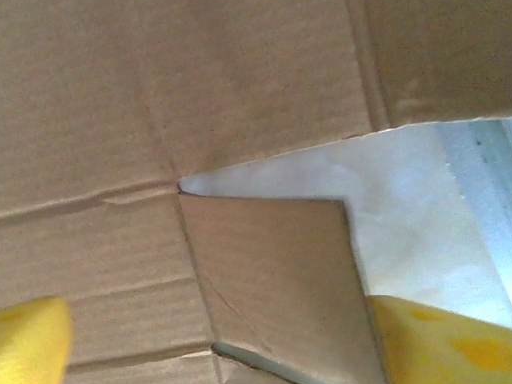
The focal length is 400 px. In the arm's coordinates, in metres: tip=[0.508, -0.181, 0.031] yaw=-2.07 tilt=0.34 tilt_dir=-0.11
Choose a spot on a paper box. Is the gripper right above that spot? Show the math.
Paper box: pixel (44, 73)
Where the gripper would land: (221, 295)
Gap right in the picture ≈ -0.047 m
Gap up in the picture ≈ 0.059 m
Picture right, in the arm's axes = (cos(yaw), sin(yaw)) = (cos(-2.07), sin(-2.07)) = (-0.479, -0.878)
Picture up, in the arm's axes = (-sin(yaw), cos(yaw)) = (0.878, -0.479)
Move = gap right × picture right + gap up × picture up = -0.047 × (-0.479, -0.878) + 0.059 × (0.878, -0.479) = (0.074, 0.013) m
Target = tip + move = (0.508, -0.181) + (0.074, 0.013) = (0.582, -0.168) m
Distance to move = √(0.074² + 0.013²) = 0.075 m
Lined up (within 0.02 m)? 0.075 ≥ 0.02, so no
